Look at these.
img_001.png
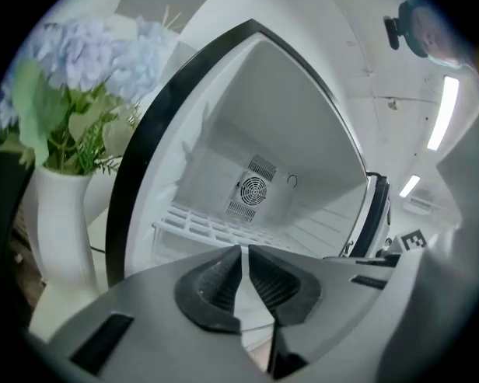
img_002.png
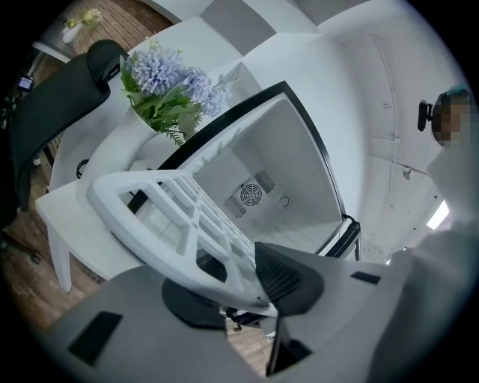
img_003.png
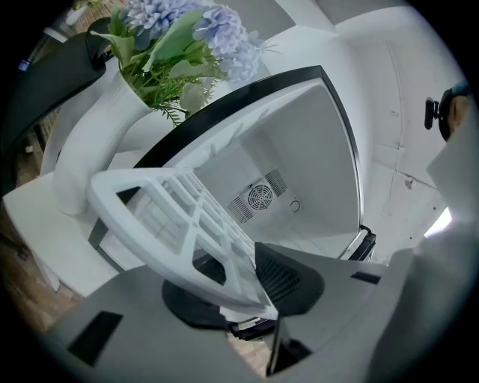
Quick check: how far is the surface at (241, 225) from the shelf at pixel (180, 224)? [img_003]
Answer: approx. 31.8 centimetres
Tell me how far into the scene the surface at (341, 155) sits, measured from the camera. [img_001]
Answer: approx. 18.6 centimetres
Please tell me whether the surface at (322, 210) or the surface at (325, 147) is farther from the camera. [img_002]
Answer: the surface at (322, 210)
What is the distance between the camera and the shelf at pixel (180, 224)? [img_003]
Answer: approx. 6.4 centimetres
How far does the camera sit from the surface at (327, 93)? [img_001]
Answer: approx. 10.2 centimetres
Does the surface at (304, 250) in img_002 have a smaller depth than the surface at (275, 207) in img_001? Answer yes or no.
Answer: yes
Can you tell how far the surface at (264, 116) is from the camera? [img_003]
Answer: approx. 14.0 centimetres
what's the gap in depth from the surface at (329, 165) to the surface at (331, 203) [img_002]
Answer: approx. 4.7 centimetres
